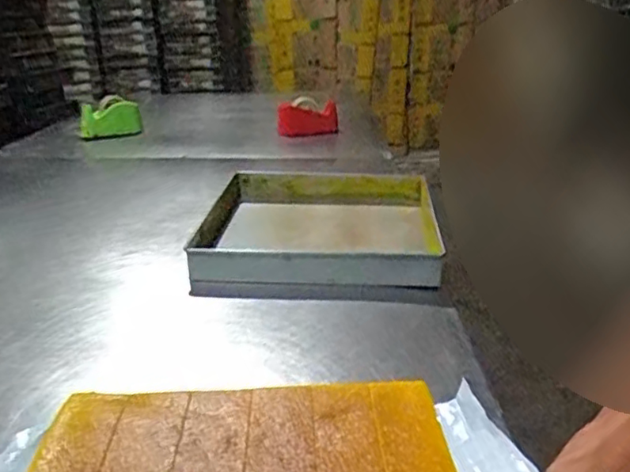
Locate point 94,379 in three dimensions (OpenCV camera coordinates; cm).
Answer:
(-30.5, 19.9, 84.9)

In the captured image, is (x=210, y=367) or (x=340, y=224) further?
(x=340, y=224)

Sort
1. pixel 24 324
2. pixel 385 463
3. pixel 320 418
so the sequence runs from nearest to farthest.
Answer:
1. pixel 385 463
2. pixel 320 418
3. pixel 24 324

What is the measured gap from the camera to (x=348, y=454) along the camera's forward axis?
2.088 feet

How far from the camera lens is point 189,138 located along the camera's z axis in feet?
6.570

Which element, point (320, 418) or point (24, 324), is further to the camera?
point (24, 324)

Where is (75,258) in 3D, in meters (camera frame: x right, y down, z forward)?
(-0.448, 0.042, 1.150)

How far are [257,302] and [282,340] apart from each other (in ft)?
0.365

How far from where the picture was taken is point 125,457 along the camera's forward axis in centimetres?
63.4

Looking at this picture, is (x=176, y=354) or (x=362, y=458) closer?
(x=362, y=458)

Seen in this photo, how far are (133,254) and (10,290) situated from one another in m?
0.248

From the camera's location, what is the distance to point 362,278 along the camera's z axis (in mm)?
1039

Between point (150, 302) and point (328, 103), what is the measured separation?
147.3 cm

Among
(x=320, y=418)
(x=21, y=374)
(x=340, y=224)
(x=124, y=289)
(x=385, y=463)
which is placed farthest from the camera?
(x=340, y=224)

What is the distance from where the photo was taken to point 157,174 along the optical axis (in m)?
1.652

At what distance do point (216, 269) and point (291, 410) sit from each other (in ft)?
1.308

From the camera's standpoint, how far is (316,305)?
99.7 cm

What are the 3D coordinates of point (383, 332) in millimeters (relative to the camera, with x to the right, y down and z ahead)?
(102, 144, 918)

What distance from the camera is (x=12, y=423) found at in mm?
736

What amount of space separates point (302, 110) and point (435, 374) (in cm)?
150.8

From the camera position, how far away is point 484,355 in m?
0.846

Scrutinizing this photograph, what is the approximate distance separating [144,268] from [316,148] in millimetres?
938

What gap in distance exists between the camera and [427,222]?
4.342ft
